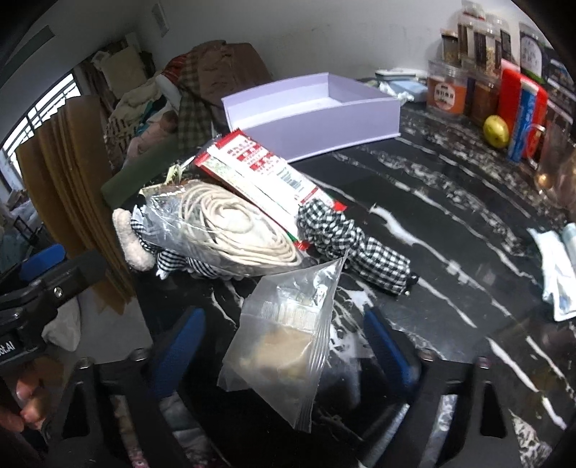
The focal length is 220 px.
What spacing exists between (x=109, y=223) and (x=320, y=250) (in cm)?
109.5

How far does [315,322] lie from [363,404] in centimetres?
6.3

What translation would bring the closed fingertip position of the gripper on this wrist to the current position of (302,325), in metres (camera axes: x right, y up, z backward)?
(0.008, -0.003, 0.025)

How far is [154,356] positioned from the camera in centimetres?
7.1

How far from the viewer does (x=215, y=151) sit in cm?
19.7

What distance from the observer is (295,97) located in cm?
37.4

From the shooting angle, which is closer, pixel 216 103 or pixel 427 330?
pixel 427 330

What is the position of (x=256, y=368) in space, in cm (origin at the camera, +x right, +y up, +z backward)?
(-1.4, -6.3, -10.1)

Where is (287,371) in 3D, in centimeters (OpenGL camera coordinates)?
(0.2, -6.1, -9.6)

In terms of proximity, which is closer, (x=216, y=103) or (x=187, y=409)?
(x=187, y=409)

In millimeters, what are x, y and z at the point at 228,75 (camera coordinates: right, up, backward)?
(-224, 676, -666)

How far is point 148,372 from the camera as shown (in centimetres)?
6.2

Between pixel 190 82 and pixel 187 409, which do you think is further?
pixel 190 82

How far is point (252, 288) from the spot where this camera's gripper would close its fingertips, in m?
0.041

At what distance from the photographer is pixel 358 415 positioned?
0.313 ft

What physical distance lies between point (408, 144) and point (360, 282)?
0.712 feet

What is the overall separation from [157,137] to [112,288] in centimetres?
85.7

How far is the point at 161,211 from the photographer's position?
0.143 metres

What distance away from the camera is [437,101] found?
0.274 meters

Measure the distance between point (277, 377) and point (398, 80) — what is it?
0.589m

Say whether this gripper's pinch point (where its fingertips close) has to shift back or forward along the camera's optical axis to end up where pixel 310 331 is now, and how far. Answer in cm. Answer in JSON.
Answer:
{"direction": "back", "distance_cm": 2.7}

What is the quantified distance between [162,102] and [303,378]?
192.7cm

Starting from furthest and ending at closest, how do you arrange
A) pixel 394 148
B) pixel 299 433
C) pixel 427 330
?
1. pixel 394 148
2. pixel 427 330
3. pixel 299 433

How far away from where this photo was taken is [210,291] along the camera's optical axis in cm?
16.8

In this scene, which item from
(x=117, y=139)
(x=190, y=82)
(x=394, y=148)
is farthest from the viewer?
(x=117, y=139)

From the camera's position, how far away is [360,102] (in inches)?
8.31

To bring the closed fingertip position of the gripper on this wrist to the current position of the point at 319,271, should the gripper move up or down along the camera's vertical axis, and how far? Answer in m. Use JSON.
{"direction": "up", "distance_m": 0.023}
